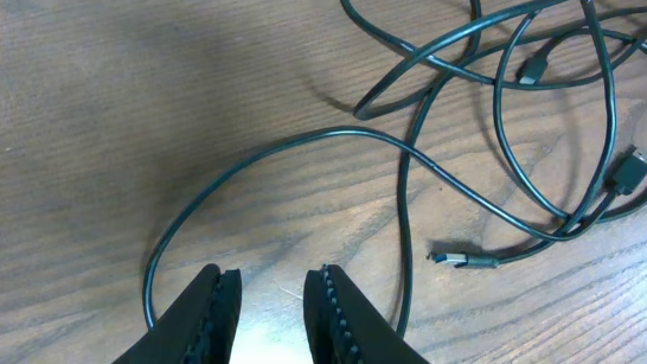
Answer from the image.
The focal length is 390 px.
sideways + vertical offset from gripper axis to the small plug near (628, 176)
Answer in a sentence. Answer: Go 234 millimeters to the right and 53 millimeters down.
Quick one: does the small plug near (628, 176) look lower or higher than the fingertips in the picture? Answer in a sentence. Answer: In the picture, the small plug near (628, 176) appears higher than the fingertips.
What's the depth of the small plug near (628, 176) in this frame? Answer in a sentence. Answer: That's 251 millimeters.
